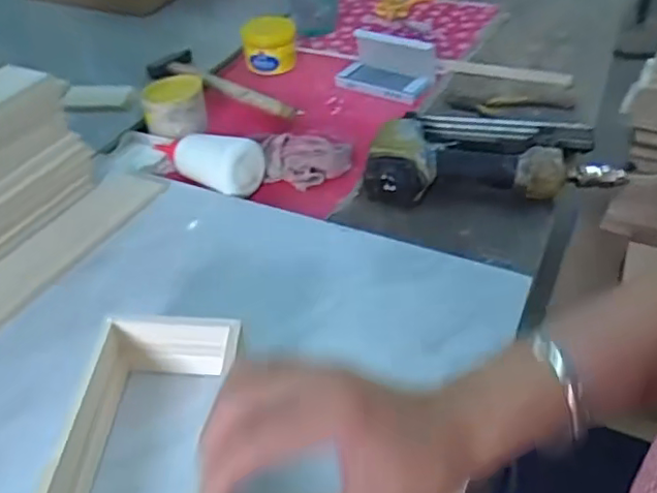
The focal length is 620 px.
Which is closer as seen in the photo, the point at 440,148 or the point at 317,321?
the point at 317,321

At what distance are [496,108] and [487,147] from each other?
0.140m

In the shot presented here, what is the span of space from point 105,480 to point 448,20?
2.886 feet

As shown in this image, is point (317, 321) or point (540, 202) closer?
point (317, 321)

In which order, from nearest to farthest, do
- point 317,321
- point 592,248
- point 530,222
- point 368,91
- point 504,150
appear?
point 317,321 < point 530,222 < point 504,150 < point 368,91 < point 592,248

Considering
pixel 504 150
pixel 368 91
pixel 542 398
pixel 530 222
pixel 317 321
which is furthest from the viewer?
pixel 368 91

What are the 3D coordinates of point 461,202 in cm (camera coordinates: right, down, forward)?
(13.4, -4.5, 62.5)

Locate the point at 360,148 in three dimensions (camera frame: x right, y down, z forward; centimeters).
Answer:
(3.7, -11.5, 72.0)

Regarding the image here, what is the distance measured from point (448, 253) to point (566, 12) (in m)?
0.717

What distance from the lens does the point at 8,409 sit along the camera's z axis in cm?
45.9

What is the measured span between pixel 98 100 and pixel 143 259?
0.362 meters

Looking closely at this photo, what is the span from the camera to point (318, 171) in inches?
27.06

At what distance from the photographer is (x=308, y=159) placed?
69.1 centimetres

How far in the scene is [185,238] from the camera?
0.589m

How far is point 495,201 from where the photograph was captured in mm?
622

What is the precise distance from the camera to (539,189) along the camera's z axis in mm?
610

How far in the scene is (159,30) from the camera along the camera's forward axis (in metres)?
1.097

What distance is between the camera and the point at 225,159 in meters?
0.673

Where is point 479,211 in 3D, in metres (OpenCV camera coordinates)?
(0.151, -0.035, 0.617)

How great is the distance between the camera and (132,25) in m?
1.090

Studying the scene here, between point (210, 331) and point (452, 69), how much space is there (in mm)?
583

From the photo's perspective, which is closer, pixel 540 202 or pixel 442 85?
pixel 540 202

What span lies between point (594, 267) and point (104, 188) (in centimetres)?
77.9
